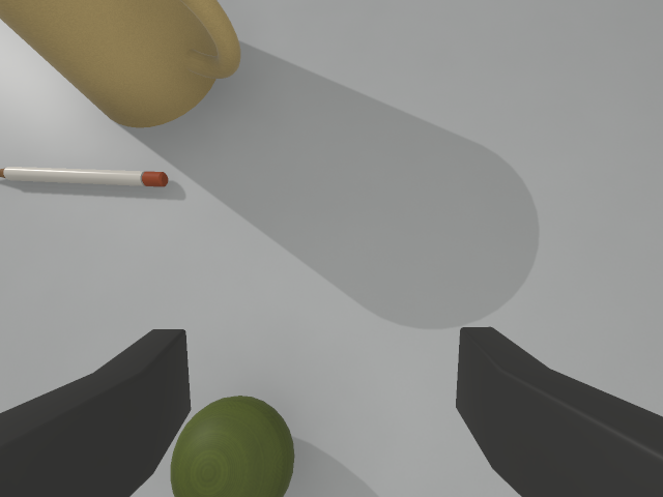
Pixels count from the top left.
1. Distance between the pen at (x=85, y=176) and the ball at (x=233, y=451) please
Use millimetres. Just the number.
157
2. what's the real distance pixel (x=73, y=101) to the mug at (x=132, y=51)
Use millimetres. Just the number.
84
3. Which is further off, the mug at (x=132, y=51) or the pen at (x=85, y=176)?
pen
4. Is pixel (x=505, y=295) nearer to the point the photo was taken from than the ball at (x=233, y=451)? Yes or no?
No
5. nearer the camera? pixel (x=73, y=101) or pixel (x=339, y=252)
pixel (x=339, y=252)
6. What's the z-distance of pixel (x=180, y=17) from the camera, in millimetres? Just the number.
176
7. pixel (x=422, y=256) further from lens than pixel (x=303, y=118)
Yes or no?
No
